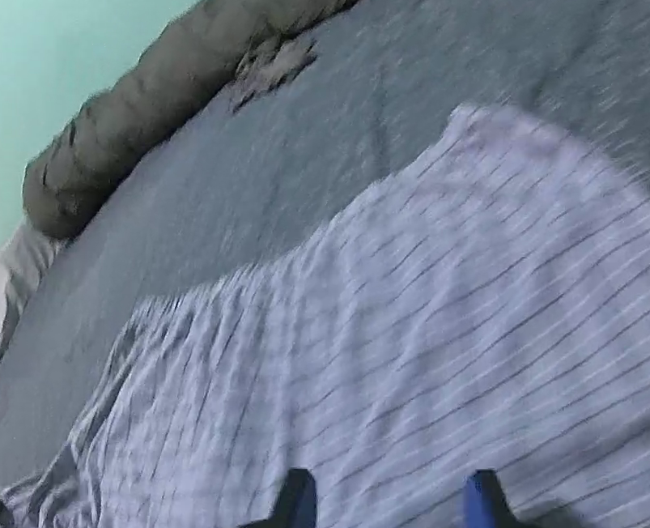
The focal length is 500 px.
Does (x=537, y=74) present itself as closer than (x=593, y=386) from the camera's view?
No

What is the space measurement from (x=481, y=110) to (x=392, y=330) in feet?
0.457

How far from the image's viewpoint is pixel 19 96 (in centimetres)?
124.9

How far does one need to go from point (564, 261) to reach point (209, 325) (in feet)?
0.791

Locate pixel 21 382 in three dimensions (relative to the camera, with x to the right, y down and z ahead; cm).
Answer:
(-52.1, 17.1, 71.0)

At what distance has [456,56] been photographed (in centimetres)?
37.7

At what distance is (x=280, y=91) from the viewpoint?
2.207 ft

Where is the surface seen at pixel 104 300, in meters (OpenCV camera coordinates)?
(-0.282, 0.036, 0.590)

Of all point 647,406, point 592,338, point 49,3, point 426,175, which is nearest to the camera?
point 647,406

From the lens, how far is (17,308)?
113.6cm

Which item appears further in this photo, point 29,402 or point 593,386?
point 29,402

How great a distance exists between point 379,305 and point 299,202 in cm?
16.3

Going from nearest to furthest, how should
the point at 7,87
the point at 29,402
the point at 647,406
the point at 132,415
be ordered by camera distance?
1. the point at 647,406
2. the point at 132,415
3. the point at 29,402
4. the point at 7,87

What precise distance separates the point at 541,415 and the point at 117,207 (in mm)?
952

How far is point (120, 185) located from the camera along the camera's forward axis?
1.091 metres

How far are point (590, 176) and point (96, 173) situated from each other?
3.499 ft

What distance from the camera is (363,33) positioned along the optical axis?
24.92 inches

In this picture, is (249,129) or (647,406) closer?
(647,406)

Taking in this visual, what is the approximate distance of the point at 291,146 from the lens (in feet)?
1.557

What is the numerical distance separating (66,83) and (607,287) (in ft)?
4.837

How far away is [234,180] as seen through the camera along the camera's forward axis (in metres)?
0.522

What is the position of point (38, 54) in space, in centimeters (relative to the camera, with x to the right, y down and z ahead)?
(-83.1, -63.5, 116.8)

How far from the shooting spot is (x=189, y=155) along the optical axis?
0.765m
